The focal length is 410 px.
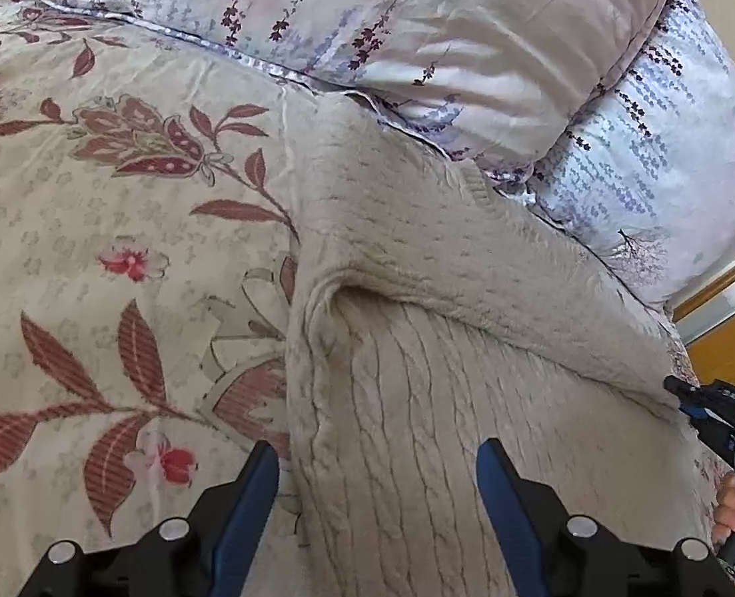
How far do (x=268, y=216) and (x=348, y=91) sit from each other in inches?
7.24

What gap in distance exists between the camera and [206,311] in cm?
14.0

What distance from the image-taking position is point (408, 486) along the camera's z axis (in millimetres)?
132

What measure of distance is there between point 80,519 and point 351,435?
0.301 feet

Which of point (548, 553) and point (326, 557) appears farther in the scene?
point (326, 557)

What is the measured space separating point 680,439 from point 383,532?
0.427 m

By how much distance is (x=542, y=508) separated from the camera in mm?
76

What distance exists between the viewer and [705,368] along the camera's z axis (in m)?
1.318

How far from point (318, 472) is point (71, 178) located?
155mm

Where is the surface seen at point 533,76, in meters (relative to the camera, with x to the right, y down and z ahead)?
(0.146, -0.207, 0.310)

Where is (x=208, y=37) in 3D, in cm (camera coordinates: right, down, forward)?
(-12.3, -20.7, 25.4)

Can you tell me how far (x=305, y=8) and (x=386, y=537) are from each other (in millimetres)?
316

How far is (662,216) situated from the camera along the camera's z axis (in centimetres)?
43.0

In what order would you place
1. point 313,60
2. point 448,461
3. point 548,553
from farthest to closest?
point 313,60 > point 448,461 > point 548,553

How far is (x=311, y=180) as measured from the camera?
0.683ft

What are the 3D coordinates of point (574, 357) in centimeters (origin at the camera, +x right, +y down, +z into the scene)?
(15.0, 4.0, 26.8)

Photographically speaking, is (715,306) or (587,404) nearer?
(587,404)

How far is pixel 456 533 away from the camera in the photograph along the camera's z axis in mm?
130

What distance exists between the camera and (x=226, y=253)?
160 millimetres

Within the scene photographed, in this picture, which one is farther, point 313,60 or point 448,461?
point 313,60

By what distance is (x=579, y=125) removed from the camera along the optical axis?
1.300 ft

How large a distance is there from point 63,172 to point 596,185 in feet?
1.624

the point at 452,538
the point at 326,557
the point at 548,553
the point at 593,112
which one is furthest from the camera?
the point at 593,112
